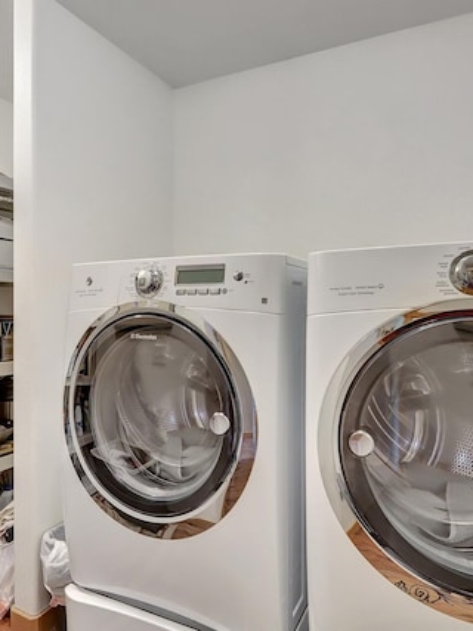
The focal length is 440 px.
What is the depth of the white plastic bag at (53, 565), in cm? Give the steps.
Edge pixels: (52, 527), (60, 605)
Real span ≈ 24.5 cm
Span in the image = √((60 - 52)² + (605 - 527)²) = 78 px
Depth = focal length × real span / span in the image = 440 × 24.5 / 78 = 138.2 cm
